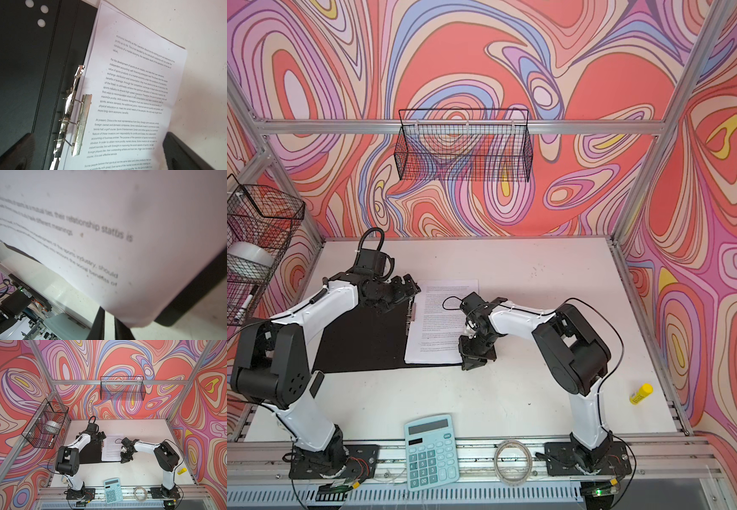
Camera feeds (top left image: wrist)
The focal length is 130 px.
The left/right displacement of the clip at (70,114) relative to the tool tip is 31 mm to the left.
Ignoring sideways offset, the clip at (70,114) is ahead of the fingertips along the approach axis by 62 mm.
